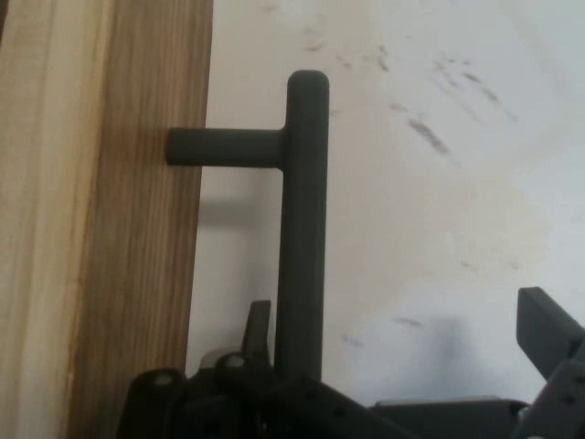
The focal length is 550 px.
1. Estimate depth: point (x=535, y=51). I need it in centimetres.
26.2
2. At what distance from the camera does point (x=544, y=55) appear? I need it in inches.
10.3
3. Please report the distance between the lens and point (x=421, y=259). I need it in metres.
0.244
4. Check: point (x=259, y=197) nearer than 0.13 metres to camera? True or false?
False.
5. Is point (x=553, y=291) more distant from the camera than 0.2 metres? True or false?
True.
